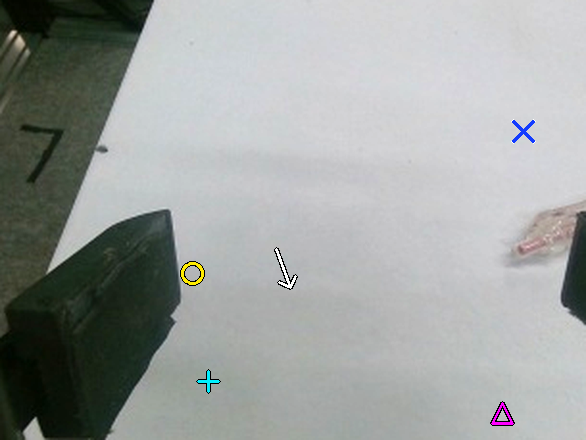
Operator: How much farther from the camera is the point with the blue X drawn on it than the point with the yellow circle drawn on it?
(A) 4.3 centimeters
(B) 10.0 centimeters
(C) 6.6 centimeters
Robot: A
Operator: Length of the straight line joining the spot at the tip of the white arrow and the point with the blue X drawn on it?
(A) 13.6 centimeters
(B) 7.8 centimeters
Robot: A
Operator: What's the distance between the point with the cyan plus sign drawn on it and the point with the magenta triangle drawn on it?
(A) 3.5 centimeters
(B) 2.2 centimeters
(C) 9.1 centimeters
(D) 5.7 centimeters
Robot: C
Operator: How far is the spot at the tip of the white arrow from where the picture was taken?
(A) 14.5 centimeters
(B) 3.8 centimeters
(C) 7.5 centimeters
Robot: A
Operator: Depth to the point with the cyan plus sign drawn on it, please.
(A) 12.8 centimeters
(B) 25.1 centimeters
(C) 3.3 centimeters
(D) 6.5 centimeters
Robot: A
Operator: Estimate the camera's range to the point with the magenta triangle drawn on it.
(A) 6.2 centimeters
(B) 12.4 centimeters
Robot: B
